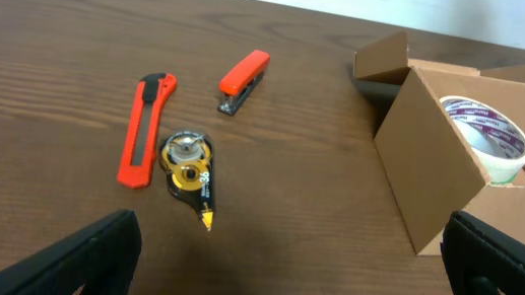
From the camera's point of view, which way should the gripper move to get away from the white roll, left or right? left
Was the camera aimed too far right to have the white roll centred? no
